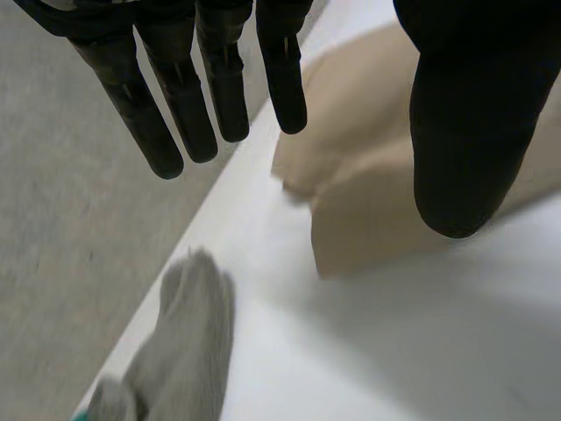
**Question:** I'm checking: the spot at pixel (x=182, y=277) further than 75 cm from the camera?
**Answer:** no

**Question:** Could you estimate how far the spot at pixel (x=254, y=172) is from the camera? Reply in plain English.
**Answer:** That's 44.4 cm.

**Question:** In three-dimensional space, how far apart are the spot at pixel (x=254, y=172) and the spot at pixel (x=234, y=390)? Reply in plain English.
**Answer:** Close to 27.9 cm.

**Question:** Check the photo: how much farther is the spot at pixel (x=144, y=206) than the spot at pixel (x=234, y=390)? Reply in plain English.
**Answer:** The spot at pixel (x=144, y=206) sits 32.3 cm further back.

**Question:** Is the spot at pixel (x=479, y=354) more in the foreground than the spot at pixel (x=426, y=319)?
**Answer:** yes

